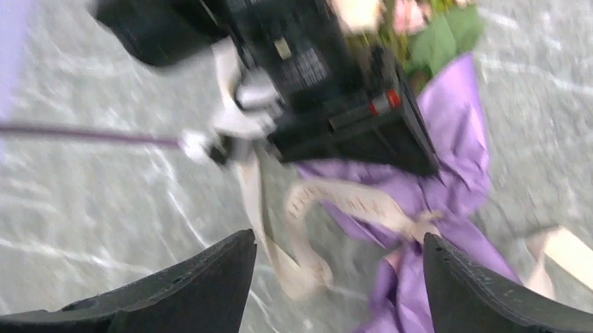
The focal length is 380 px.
1. Is the bouquet at pixel <416, 19> left or right of the gripper, and by how much, in cm? Positive means left.
-5.9
2. To grab the cream ribbon at pixel <363, 202>, do I steer left or right?
right
3. Forward distance along the gripper's pointing direction, fingertips to the cream ribbon at pixel <363, 202>, in cm?
9.0
